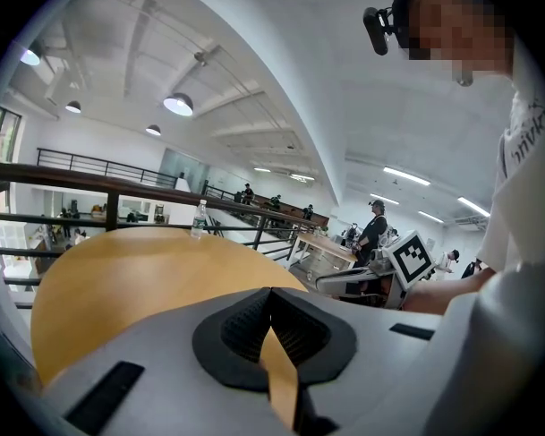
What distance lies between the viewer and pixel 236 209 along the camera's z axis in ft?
3.71

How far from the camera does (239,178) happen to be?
5.67 meters

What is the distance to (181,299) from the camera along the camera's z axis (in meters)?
0.31

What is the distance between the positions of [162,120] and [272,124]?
140.92 inches

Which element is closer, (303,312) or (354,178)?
(303,312)

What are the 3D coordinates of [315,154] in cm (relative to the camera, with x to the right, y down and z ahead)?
(72.6, -107.6, 212.2)

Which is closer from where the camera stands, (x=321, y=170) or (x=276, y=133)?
(x=321, y=170)

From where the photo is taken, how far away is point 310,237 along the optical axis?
2272 millimetres

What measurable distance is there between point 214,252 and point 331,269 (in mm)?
3286

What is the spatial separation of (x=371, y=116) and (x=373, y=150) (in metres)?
1.32

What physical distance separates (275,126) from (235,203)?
3.48 meters

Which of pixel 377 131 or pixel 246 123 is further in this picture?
pixel 246 123

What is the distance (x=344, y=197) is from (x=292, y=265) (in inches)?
170.57

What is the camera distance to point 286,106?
3.893 feet

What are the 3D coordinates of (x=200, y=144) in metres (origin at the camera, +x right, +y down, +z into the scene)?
(-2.782, -2.855, 4.497)

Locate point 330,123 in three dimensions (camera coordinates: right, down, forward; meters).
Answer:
(1.029, -1.677, 2.014)

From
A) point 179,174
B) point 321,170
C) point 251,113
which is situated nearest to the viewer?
point 321,170

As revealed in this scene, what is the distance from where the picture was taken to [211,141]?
481.2cm

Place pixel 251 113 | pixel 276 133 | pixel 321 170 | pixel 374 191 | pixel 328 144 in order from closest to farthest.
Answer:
pixel 328 144, pixel 321 170, pixel 251 113, pixel 276 133, pixel 374 191

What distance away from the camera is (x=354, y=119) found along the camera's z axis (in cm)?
237.9

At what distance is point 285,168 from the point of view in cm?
551.8

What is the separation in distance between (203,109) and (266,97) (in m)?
2.26

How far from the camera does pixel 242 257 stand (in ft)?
2.31
